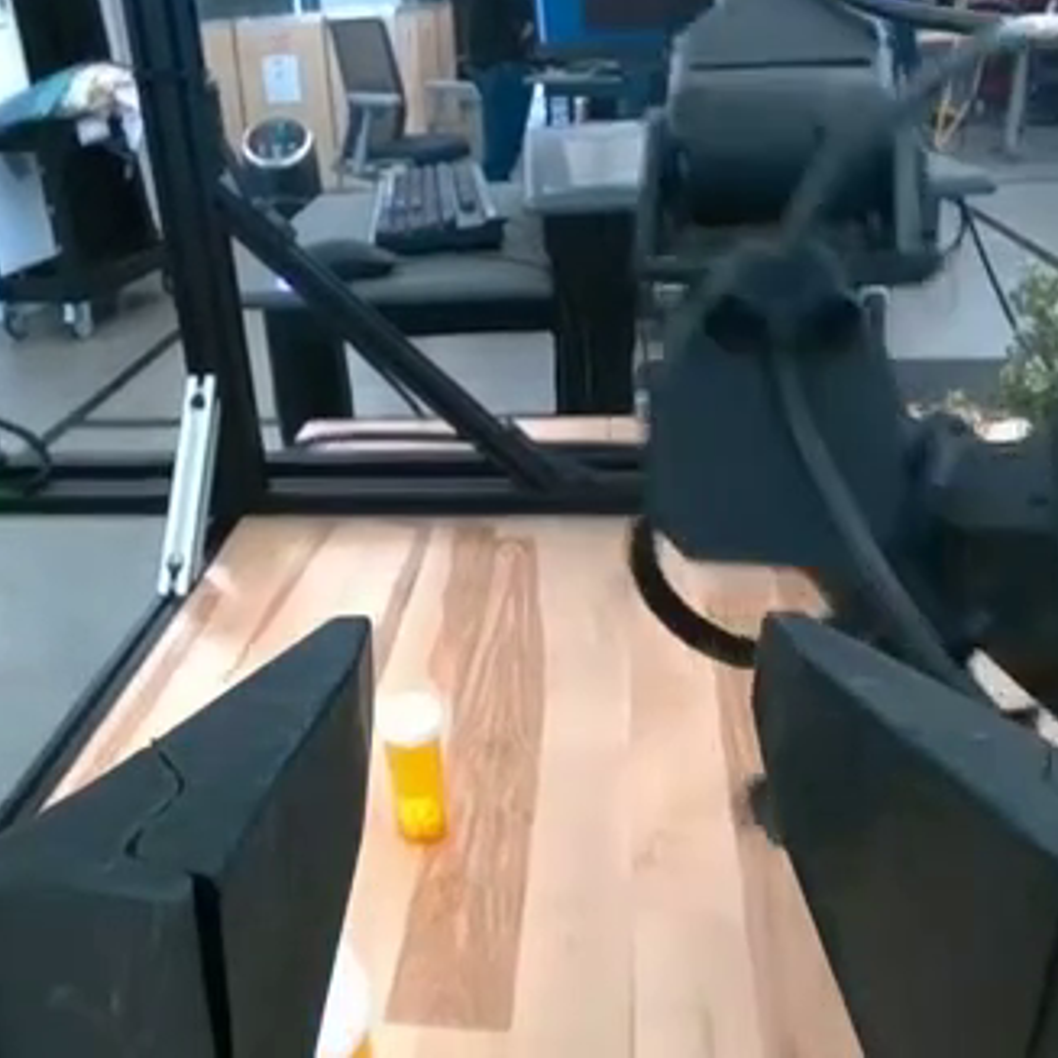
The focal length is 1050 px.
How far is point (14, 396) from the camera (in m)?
3.372
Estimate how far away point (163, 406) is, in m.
3.309
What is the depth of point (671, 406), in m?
0.248
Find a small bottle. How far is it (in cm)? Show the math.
Location: (409, 716)
Edges: (409, 693), (415, 842)
Span in the image = √((415 − 409)² + (842 − 693)²) = 149 px
Real span ≈ 6.5 cm
Depth = focal length × real span ÷ span in the image = 1050 × 6.5 ÷ 149 = 45.8 cm
